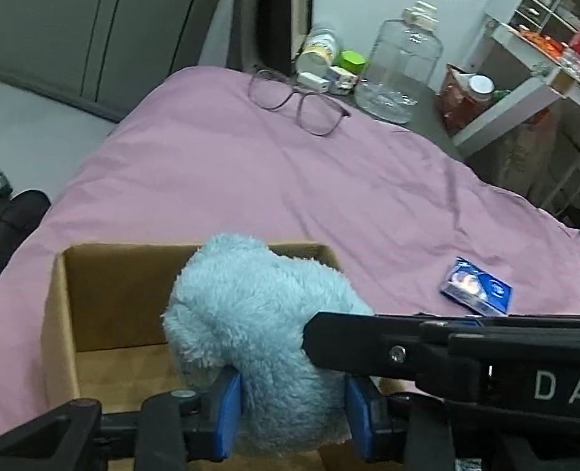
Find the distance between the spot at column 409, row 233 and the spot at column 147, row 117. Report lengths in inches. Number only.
12.4
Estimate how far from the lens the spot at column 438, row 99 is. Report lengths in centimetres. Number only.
101.0
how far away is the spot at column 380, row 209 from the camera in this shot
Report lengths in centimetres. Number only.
50.2
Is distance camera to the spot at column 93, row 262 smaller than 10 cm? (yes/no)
No
